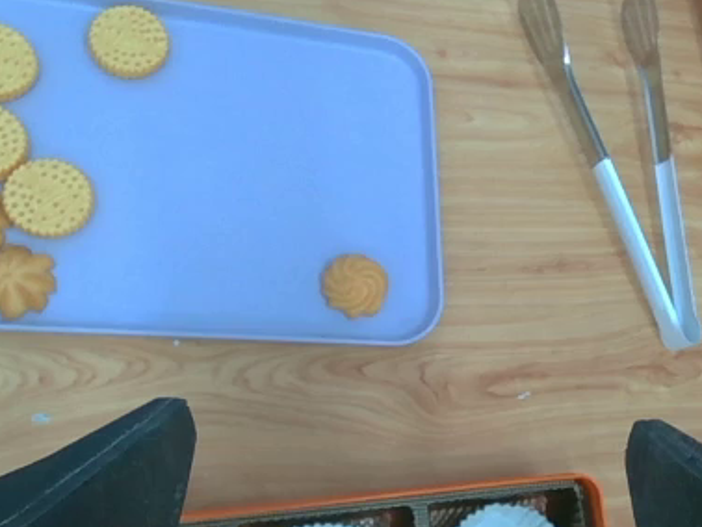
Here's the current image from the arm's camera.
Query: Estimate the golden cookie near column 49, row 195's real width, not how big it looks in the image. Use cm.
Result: 4.6 cm
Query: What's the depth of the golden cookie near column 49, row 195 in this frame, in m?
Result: 0.453 m
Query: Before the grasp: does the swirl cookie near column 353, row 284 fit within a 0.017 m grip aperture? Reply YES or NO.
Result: NO
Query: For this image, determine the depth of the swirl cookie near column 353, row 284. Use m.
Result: 0.500 m
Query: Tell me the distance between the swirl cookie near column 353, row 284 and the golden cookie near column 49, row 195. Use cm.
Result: 18.3 cm
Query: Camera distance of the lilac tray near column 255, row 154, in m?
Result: 0.510 m
